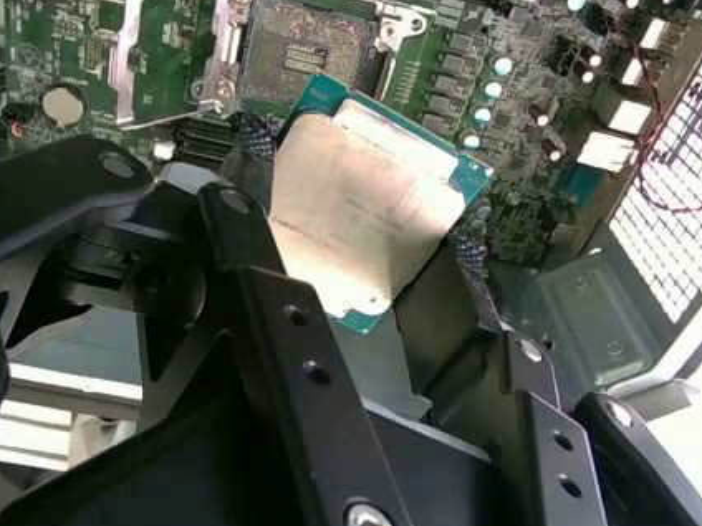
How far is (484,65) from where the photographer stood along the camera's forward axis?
321 millimetres

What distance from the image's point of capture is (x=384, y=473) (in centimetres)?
7.0

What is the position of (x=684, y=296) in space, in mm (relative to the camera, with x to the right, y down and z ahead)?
(133, 14, 272)

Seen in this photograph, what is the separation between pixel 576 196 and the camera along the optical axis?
35.9 centimetres

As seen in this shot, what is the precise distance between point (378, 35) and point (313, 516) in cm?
27.9

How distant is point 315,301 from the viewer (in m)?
0.091

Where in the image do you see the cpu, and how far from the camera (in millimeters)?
[361,220], 147 millimeters

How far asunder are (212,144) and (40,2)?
104 mm

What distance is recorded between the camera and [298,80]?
12.55 inches

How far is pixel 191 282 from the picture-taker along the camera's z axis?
0.106 metres

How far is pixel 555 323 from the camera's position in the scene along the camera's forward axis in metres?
0.317

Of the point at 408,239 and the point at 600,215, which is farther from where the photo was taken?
the point at 600,215

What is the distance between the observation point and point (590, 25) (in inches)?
12.16

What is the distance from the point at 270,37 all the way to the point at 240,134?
0.612 ft

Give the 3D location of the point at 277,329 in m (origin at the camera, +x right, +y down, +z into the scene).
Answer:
(-0.009, 0.008, 0.081)

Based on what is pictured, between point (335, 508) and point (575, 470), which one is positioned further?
point (575, 470)

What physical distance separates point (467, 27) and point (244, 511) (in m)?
0.287

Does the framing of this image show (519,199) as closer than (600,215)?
No
